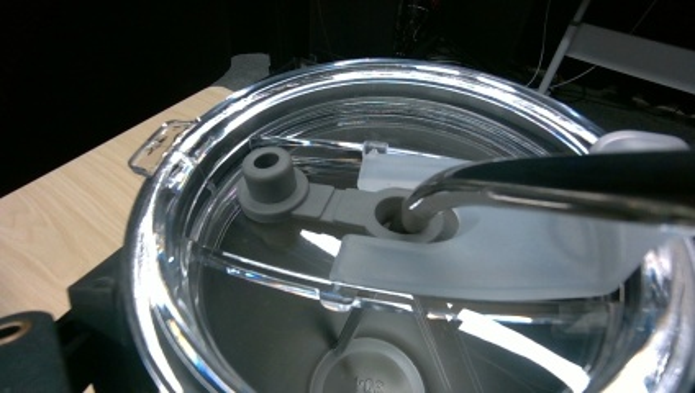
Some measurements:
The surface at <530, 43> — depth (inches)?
72.1 inches

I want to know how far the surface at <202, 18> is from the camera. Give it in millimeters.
1317 millimeters

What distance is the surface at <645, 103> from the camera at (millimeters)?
1819 millimeters

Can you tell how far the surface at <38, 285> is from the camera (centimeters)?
37.2 centimeters

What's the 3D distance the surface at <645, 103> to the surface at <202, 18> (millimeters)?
2139 millimeters

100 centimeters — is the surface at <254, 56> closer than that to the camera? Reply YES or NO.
NO

